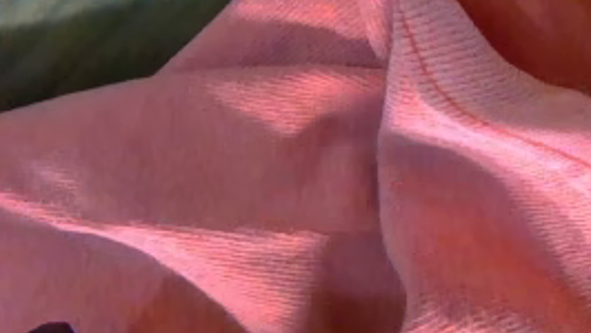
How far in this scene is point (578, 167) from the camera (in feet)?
0.320

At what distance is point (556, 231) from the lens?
10.5 centimetres

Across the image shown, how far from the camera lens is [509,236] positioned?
0.108m

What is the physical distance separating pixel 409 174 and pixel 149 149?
5.0 centimetres

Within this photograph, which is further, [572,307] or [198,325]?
[198,325]

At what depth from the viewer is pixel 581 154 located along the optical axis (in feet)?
0.314

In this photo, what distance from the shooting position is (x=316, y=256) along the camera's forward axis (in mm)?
136

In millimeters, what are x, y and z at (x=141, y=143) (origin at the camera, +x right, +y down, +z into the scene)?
(-26, -4, 136)

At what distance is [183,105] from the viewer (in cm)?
13.2

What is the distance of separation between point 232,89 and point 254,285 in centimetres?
3.8

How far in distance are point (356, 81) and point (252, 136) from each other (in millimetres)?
22

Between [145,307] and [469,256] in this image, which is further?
[145,307]

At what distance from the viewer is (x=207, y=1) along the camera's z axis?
0.418 ft

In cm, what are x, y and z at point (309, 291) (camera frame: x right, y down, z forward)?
(0.3, 2.4, 14.0)

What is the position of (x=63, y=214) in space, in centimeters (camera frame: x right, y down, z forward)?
(-4.0, 0.8, 14.0)

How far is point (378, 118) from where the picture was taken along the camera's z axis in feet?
0.411

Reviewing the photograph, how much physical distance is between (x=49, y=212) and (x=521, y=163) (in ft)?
0.280

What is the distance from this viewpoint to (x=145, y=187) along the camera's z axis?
137 millimetres
